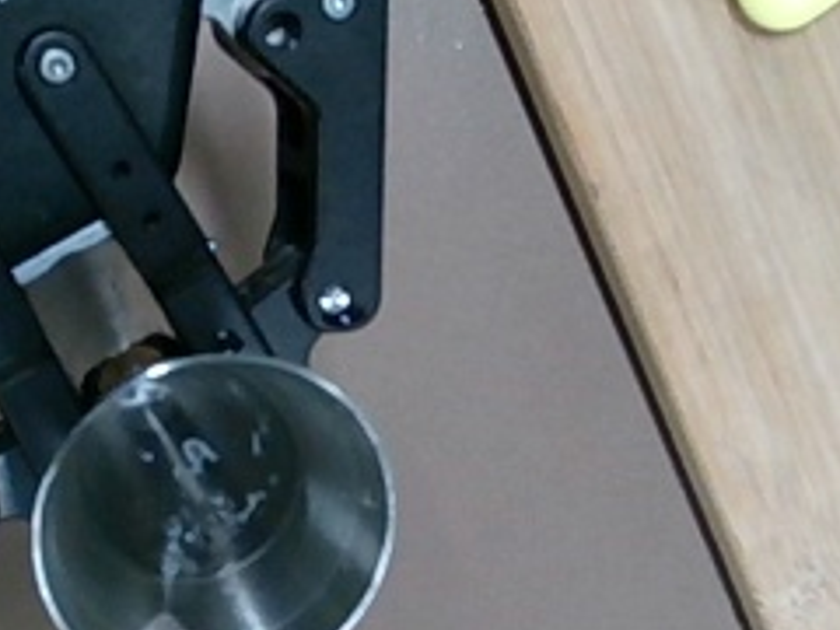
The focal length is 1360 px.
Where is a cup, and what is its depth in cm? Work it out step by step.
Pixel: (215, 509)
Opposite edges: (38, 490), (394, 516)
Apparent size = sqrt((394 - 38)**2 + (516 - 490)**2) = 357 px
Physical size ~ 4.7 cm
Distance from the camera = focal length * physical size / apparent size = 1360 * 4.7 / 357 = 17.9 cm
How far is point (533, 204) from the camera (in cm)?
31.8
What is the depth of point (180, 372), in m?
0.176
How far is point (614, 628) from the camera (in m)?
0.337
